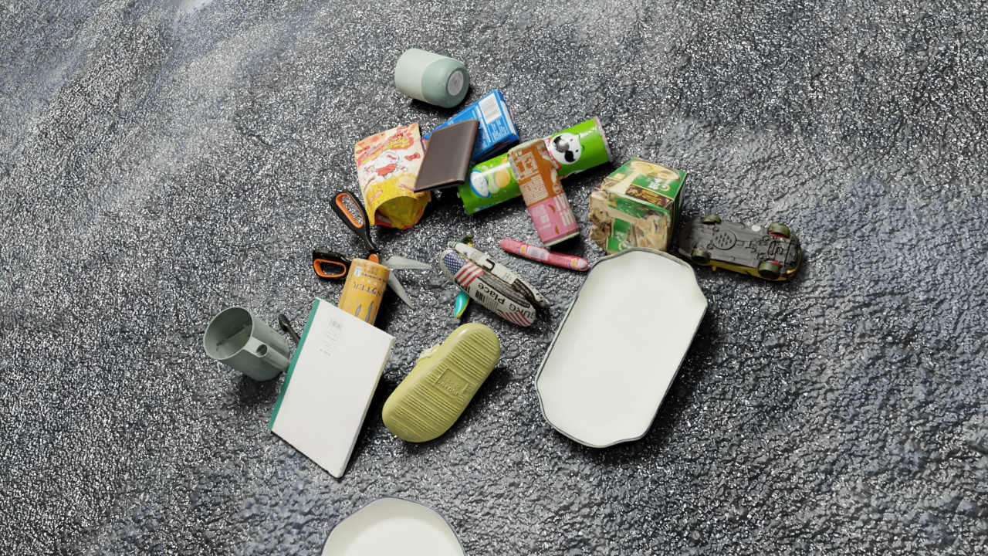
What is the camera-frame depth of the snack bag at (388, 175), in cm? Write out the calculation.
Edges: (385, 130), (404, 229)
True size across the line of sight: about 16.6 cm
Apparent size = sqrt((404 - 385)^2 + (229 - 130)^2) = 101 px
Focal length: about 710 px
Distance = focal length * true size / apparent size = 710 * 16.6 / 101 = 116.7 cm
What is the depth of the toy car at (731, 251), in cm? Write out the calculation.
Edges: (679, 235), (801, 257)
True size across the line of sight: about 16.1 cm
Apparent size = sqrt((801 - 679)^2 + (257 - 235)^2) = 124 px
Distance = focal length * true size / apparent size = 710 * 16.1 / 124 = 92.2 cm
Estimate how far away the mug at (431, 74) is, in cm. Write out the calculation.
Edges: (395, 67), (468, 87)
True size across the line of sight: about 13.2 cm
Apparent size = sqrt((468 - 395)^2 + (87 - 67)^2) = 76 px
Distance = focal length * true size / apparent size = 710 * 13.2 / 76 = 123.3 cm
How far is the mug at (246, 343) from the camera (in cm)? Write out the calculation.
Edges: (208, 324), (289, 364)
True size across the line of sight: about 13.4 cm
Apparent size = sqrt((289 - 208)^2 + (364 - 324)^2) = 90 px
Distance = focal length * true size / apparent size = 710 * 13.4 / 90 = 105.7 cm
